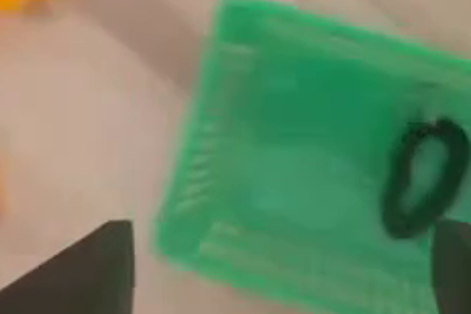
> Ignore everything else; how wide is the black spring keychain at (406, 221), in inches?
1.2 in
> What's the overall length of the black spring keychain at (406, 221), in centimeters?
5.6 cm
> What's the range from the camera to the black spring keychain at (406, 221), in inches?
11.9 in
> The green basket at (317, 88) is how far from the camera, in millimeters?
313 mm
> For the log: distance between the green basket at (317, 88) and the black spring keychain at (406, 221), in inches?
2.9 in
